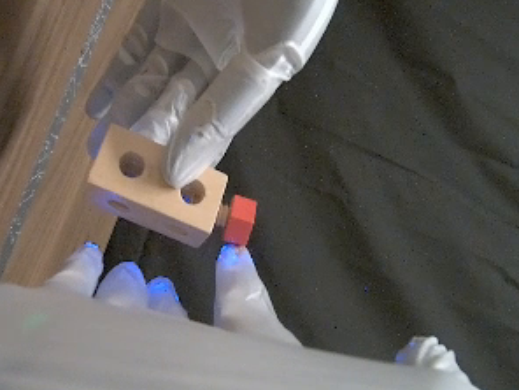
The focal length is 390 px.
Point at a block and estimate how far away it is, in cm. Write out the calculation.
Position in the image: (160, 185)
Edge pixels: (94, 160), (218, 216)
Size in pixels = √((218 − 94)² + (216 − 160)²) = 136 px
Actual size ≈ 5.5 cm
Distance from the camera = focal length × actual size / size in pixels = 390 × 5.5 / 136 = 15.8 cm
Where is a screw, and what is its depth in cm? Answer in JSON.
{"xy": [239, 220], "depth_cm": 16.1}
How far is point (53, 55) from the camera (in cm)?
30.8
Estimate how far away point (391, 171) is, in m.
0.646
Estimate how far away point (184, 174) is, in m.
0.170
